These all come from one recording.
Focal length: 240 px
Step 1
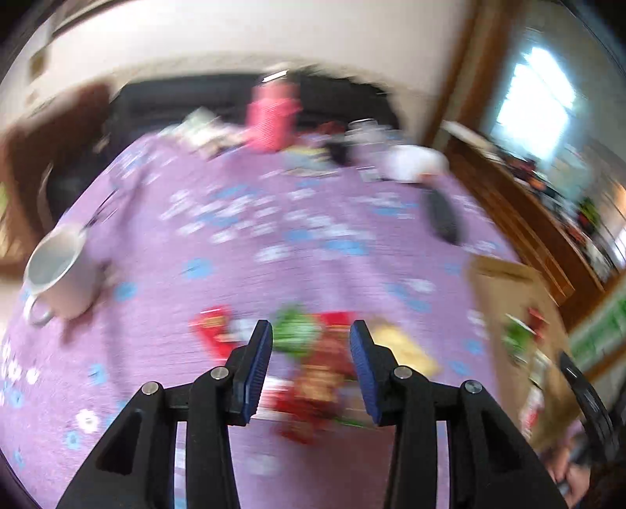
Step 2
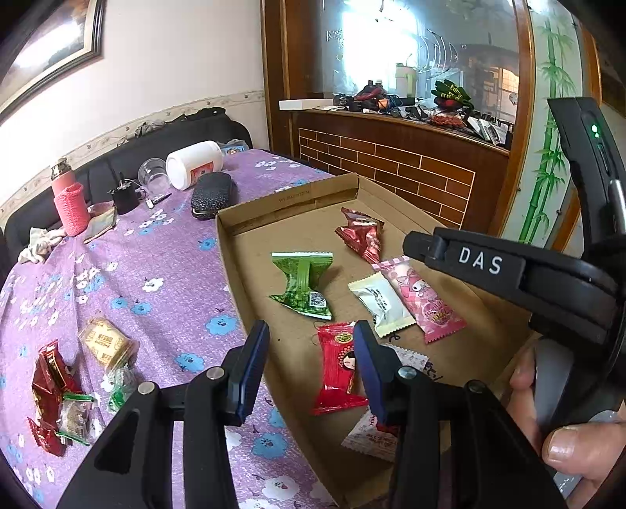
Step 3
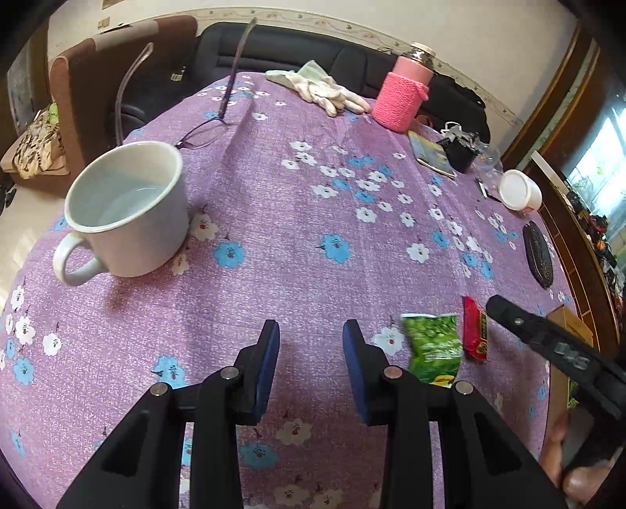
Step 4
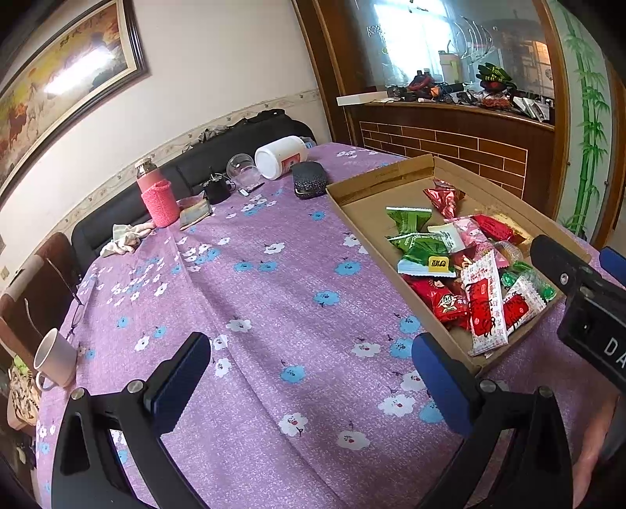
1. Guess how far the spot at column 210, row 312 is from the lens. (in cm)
Its depth is about 25.4 cm.
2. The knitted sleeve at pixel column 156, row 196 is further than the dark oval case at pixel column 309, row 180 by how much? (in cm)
About 9.3 cm.
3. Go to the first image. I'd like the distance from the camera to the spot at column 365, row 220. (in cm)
The spot at column 365, row 220 sits about 35.4 cm away.
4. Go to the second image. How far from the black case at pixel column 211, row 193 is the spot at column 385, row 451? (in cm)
The distance is about 37.2 cm.
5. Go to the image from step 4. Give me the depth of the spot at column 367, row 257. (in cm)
It's roughly 26.5 cm from the lens.
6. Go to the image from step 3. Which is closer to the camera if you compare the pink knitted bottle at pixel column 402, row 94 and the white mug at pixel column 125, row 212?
The white mug, it seems.
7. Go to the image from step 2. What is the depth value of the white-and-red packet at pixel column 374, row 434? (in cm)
11.0 cm.
